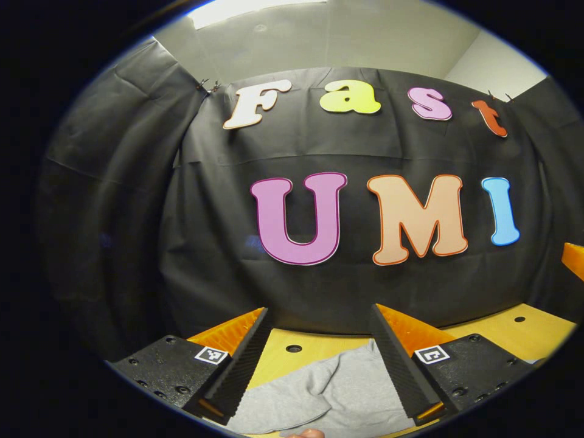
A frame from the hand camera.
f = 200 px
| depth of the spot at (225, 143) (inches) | 26.9 |
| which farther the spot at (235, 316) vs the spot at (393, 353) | spot at (235, 316) |
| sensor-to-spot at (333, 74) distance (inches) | 24.5 |
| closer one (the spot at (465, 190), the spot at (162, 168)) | spot at (465, 190) |
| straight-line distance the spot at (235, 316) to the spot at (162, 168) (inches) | 27.0 |
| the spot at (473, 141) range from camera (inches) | 16.9 |
